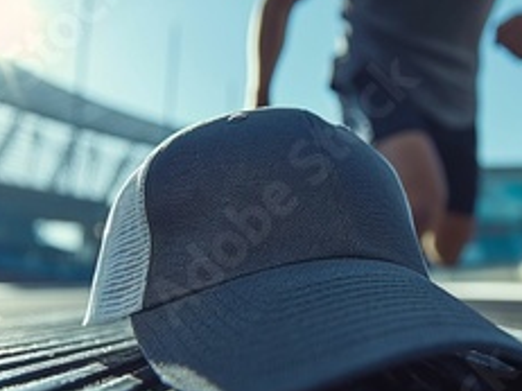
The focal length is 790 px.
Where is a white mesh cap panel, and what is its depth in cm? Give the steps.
Location: (123, 256)
Edge pixels: (109, 322), (148, 159)
Apparent size = sqrt((148 - 109)**2 + (322 - 159)**2) = 168 px
True size ~ 9.9 cm
Distance from the camera = focal length * true size / apparent size = 790 * 9.9 / 168 = 46.6 cm
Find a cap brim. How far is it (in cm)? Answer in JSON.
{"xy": [312, 331], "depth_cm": 35.7}
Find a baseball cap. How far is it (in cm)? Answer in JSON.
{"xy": [274, 263], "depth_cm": 43.5}
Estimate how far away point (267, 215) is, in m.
0.452
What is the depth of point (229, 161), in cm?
45.4
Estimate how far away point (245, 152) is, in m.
0.457
